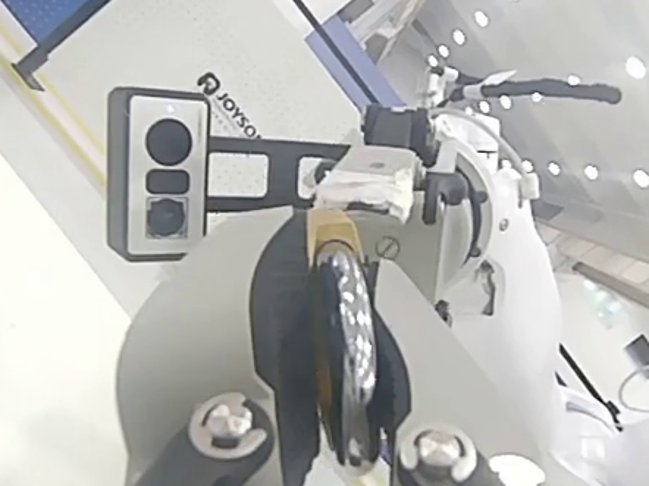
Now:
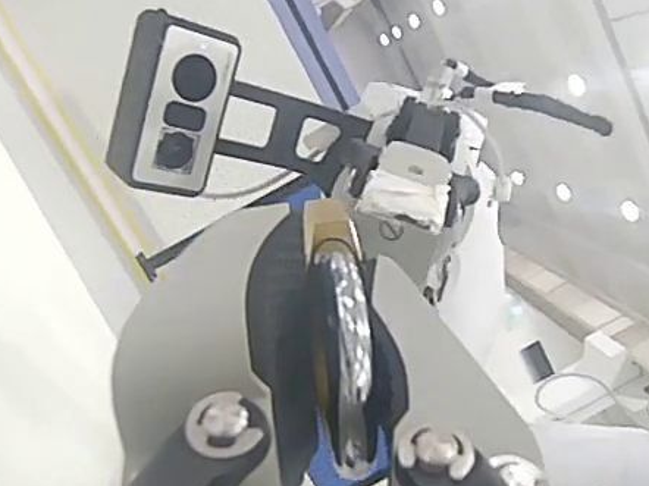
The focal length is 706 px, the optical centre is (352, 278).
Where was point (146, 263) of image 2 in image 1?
hidden
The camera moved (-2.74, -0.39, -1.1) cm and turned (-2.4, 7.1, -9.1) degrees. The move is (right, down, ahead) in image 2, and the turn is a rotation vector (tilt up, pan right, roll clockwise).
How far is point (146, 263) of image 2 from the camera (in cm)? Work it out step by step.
Match in image 1: hidden, so can't triangulate
Depth ≈ 317.3 cm
